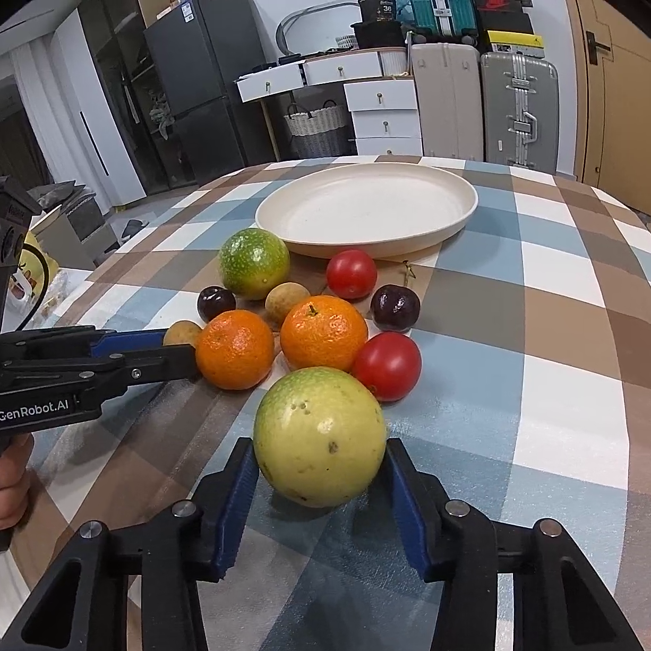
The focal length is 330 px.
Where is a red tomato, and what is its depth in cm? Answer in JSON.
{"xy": [386, 365], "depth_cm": 13.3}
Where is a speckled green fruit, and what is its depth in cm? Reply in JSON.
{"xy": [318, 432], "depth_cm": 9.5}
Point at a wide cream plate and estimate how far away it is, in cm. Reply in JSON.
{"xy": [383, 209], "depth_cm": 27.4}
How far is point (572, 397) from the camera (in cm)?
12.5
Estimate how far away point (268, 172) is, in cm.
45.8
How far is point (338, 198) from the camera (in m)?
0.310
